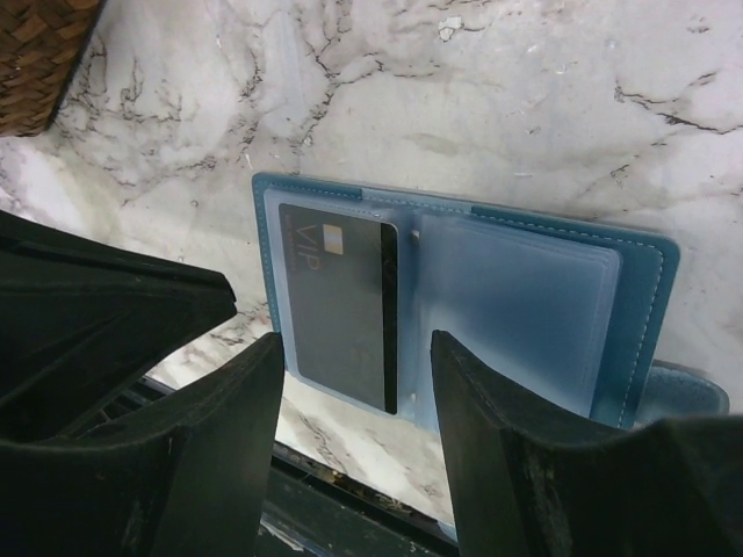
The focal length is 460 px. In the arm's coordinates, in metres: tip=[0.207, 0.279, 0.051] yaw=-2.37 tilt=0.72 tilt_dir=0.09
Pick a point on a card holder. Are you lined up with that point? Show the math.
Card holder: pixel (483, 269)
Where the gripper would land if lowered vertically: (396, 309)
Offset right in the image ≈ 0.031 m
Offset up in the image ≈ 0.023 m
Image right, in the arm's axes = (cos(yaw), sin(yaw)) = (cos(-2.37), sin(-2.37)) = (-0.717, -0.697)
Image up, in the arm's axes = (-sin(yaw), cos(yaw)) = (0.697, -0.717)
Move = offset right × image right + offset up × image up = 0.031 × (-0.717, -0.697) + 0.023 × (0.697, -0.717) = (-0.006, -0.038) m
Goal = tip + move = (0.207, 0.279) + (-0.006, -0.038) = (0.201, 0.241) m
Length of the move = √((-0.006)² + (-0.038)²) = 0.038 m
Lined up (within 0.02 m)? 0.038 ≥ 0.02, so no
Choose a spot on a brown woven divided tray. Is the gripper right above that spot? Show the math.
Brown woven divided tray: pixel (42, 31)
Where the gripper would land if lowered vertically: (396, 309)
Offset right in the image ≈ -0.175 m
Offset up in the image ≈ 0.097 m
Image right, in the arm's axes = (cos(yaw), sin(yaw)) = (cos(-2.37), sin(-2.37)) = (-0.717, -0.697)
Image up, in the arm's axes = (-sin(yaw), cos(yaw)) = (0.697, -0.717)
Move = offset right × image right + offset up × image up = -0.175 × (-0.717, -0.697) + 0.097 × (0.697, -0.717) = (0.193, 0.052) m
Goal = tip + move = (0.207, 0.279) + (0.193, 0.052) = (0.400, 0.331) m
Length of the move = √(0.193² + 0.052²) = 0.200 m
Lined up (within 0.02 m)? 0.200 ≥ 0.02, so no
